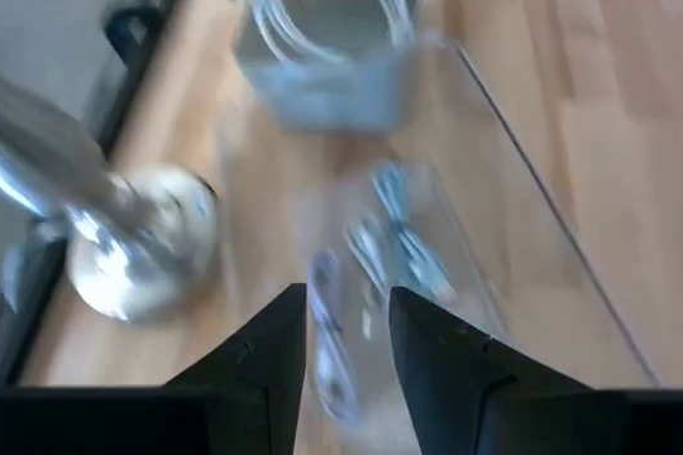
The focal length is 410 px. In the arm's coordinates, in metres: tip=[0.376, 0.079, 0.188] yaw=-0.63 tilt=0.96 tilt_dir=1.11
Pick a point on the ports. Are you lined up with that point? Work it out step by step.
Ports: at (401, 233)
Going straight down, the gripper lands at: (398, 417)
Gap right in the picture ≈ 0.018 m
Gap up in the picture ≈ 0.117 m
Picture right, in the arm's axes = (cos(yaw), sin(yaw)) = (cos(-0.63), sin(-0.63)) = (0.808, -0.589)
Picture up, in the arm's axes = (-sin(yaw), cos(yaw)) = (0.589, 0.808)
Move = gap right × picture right + gap up × picture up = 0.018 × (0.808, -0.589) + 0.117 × (0.589, 0.808) = (0.083, 0.084) m
Goal = tip + move = (0.376, 0.079) + (0.083, 0.084) = (0.459, 0.163) m
Distance to move = √(0.083² + 0.084²) = 0.118 m
Lined up (within 0.02 m)? 0.118 ≥ 0.02, so no
